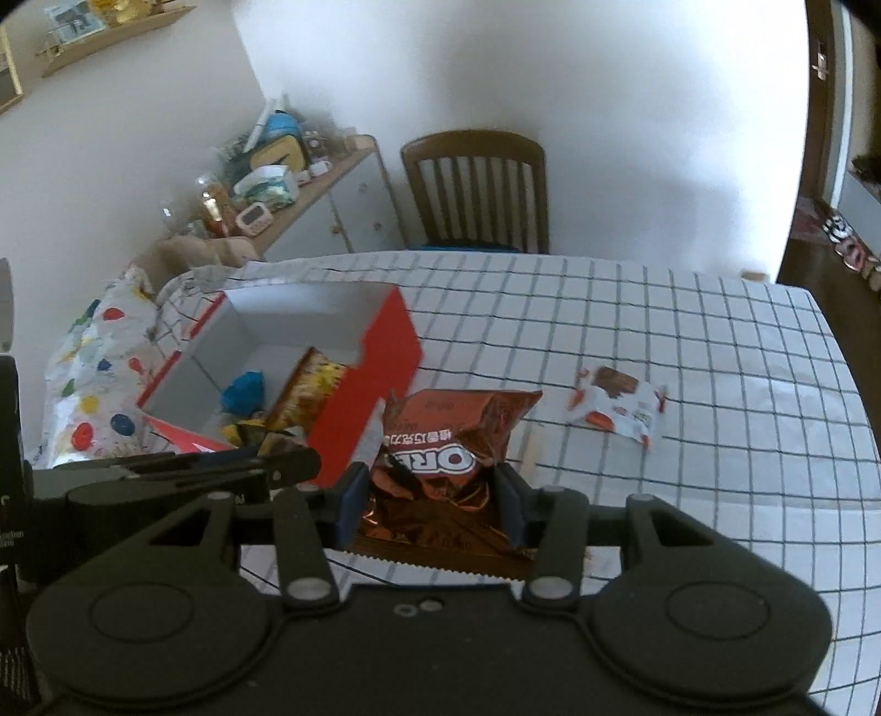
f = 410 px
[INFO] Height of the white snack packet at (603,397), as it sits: 3 centimeters
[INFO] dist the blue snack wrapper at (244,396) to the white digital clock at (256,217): 53 centimeters
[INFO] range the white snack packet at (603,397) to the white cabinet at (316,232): 80 centimeters
